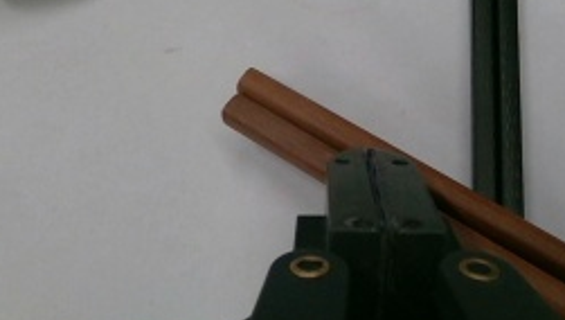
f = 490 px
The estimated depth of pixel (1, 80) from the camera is 0.157m.
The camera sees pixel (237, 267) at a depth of 0.118m.
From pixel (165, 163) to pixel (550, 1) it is 0.119m.
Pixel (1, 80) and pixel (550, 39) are 0.164m apart.
